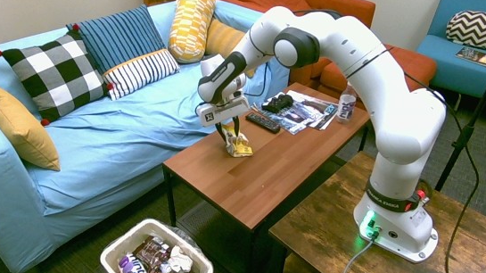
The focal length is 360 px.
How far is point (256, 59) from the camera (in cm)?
101.9
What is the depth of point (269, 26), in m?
0.94
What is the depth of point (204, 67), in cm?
123.9
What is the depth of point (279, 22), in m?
0.92
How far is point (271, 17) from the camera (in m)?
0.93
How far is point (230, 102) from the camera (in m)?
1.33
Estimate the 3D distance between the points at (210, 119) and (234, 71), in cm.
33.1
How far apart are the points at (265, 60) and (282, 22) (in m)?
0.14
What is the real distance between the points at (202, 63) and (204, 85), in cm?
12.8
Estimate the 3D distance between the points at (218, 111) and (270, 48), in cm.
42.2
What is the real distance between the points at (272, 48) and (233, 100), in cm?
37.9
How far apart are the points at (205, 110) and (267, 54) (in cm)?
39.4
